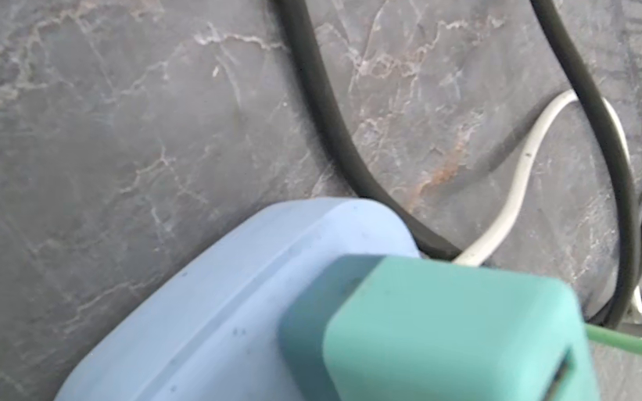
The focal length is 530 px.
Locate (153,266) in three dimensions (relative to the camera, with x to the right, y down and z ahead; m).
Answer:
(-0.039, 0.014, 0.116)

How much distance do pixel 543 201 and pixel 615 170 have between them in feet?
0.144

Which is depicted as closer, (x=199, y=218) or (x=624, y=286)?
(x=199, y=218)

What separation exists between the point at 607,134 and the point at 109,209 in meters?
0.183

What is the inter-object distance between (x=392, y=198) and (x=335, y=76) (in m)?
0.039

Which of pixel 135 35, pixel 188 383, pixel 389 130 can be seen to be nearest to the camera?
pixel 188 383

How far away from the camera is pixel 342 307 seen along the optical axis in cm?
9.3

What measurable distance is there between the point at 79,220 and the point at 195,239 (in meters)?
0.028

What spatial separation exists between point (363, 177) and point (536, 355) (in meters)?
0.086

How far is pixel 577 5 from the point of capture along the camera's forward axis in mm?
277

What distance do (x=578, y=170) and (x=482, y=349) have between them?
230 mm

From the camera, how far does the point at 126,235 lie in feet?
0.364

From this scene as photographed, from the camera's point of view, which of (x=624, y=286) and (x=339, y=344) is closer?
(x=339, y=344)

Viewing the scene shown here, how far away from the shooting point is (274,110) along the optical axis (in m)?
0.141

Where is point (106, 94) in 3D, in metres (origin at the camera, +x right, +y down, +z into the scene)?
(-0.046, -0.021, 0.108)

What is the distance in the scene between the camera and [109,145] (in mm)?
108

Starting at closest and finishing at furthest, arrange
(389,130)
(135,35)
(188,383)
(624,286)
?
(188,383), (135,35), (389,130), (624,286)

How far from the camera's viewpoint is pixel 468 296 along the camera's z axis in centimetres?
8.6

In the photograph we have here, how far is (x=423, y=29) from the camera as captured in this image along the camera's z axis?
0.188m

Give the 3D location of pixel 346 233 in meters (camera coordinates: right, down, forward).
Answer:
(0.005, 0.007, 0.115)

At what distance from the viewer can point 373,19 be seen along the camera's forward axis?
0.556 ft

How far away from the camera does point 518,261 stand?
0.775ft
